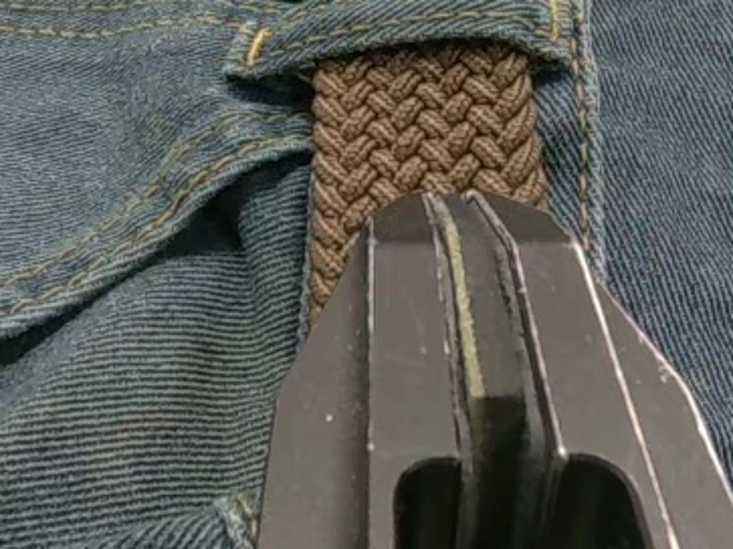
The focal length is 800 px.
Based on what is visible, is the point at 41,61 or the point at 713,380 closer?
the point at 713,380

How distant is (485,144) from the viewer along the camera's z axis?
0.317 feet

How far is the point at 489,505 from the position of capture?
0.06m

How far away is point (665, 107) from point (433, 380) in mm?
74

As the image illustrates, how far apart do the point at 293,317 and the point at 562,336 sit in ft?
0.15

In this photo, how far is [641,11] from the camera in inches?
4.83

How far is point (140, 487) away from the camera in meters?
0.09

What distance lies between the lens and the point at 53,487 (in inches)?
3.36

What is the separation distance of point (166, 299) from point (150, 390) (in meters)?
0.01

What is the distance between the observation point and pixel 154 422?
9.1 cm

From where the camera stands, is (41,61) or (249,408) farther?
(41,61)

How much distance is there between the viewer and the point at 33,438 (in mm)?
88

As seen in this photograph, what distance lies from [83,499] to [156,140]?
5.2 cm

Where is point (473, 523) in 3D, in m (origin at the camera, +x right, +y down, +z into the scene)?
(0.008, 0.019, 0.063)

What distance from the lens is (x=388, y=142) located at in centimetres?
10.0

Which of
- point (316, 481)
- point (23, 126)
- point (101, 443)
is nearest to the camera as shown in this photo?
point (316, 481)

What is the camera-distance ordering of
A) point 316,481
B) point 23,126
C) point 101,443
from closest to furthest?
1. point 316,481
2. point 101,443
3. point 23,126

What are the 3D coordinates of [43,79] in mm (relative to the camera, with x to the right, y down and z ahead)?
(-52, -31, 128)

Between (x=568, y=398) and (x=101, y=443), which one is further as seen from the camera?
(x=101, y=443)

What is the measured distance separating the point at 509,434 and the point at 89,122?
0.289 ft

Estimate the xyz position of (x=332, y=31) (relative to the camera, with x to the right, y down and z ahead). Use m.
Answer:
(-0.005, -0.033, 0.107)

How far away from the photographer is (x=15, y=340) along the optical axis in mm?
103
